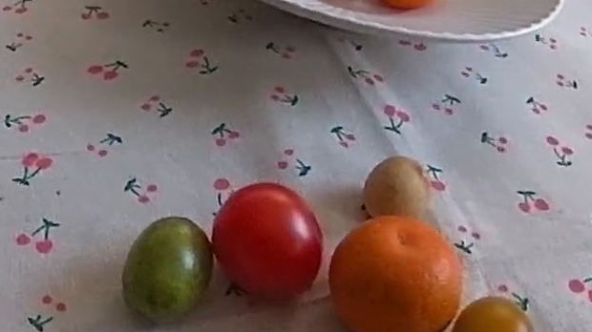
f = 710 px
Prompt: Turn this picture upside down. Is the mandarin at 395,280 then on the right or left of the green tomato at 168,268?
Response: left

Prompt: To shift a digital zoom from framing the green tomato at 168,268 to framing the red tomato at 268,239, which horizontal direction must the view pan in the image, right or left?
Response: right

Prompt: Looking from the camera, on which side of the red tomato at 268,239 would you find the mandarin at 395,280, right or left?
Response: right

